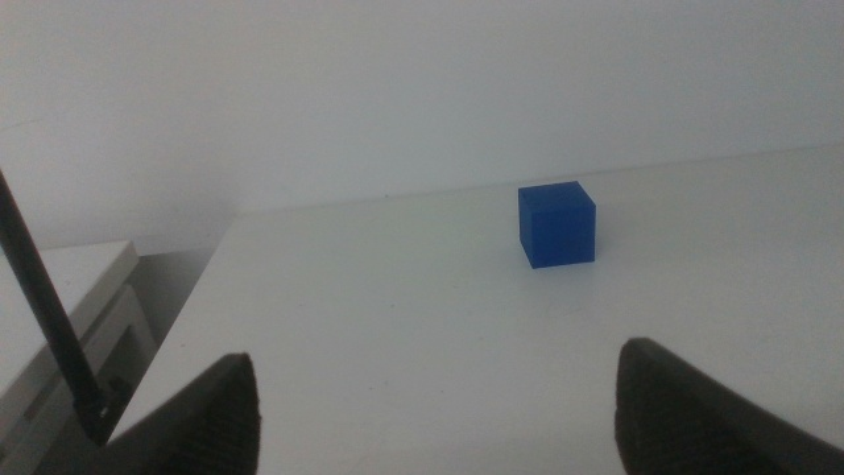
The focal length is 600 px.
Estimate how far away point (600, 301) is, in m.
0.44
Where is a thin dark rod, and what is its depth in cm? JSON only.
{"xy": [46, 310], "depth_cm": 44.9}
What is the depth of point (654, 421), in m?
0.10
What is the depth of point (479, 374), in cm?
38.6
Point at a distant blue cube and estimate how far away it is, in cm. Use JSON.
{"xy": [554, 224], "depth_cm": 46.6}
